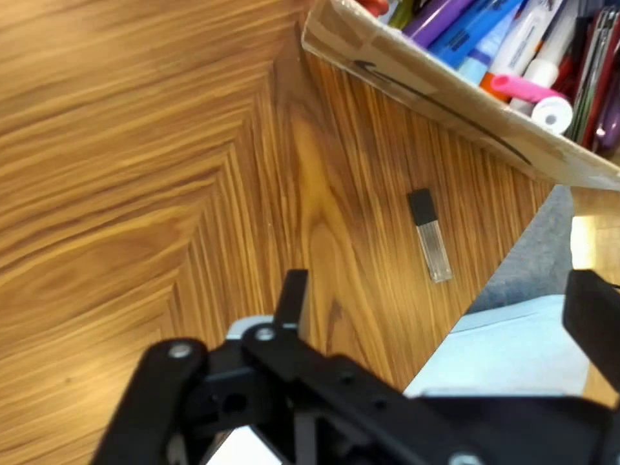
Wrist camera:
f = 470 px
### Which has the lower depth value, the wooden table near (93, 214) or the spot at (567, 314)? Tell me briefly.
Should be the spot at (567, 314).

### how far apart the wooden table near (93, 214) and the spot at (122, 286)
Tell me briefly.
Straight line: 2.0 inches.

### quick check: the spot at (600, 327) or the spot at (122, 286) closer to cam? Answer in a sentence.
It's the spot at (600, 327).

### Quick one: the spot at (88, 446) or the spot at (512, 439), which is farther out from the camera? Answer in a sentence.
The spot at (88, 446) is more distant.

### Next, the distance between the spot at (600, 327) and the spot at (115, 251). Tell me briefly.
Just about 11.0 inches.

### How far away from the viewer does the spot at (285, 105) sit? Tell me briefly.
12.2 inches or so.

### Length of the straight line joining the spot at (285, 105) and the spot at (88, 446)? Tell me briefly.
Looks like 10.6 inches.

